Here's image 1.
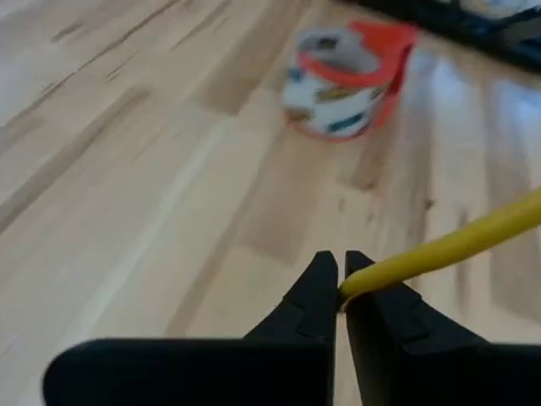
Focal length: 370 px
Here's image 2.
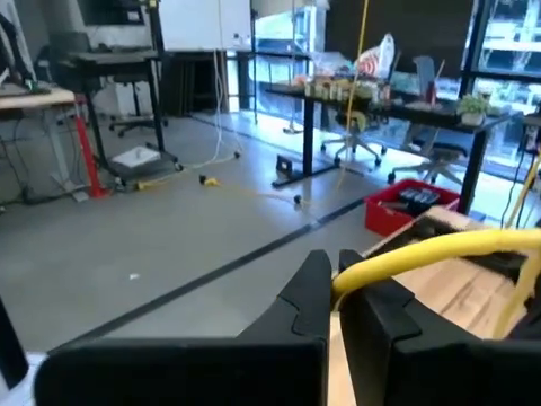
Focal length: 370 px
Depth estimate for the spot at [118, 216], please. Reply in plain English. It's about 2769 mm away.
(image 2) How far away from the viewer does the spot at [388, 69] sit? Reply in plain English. It's about 3289 mm away.
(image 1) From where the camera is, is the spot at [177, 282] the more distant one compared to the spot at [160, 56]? no
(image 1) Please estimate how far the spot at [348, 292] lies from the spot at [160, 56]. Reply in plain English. roughly 315 mm
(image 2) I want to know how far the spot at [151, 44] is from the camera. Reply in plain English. Its depth is about 3342 mm.
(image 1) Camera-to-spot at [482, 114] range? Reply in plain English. Approximately 370 mm.
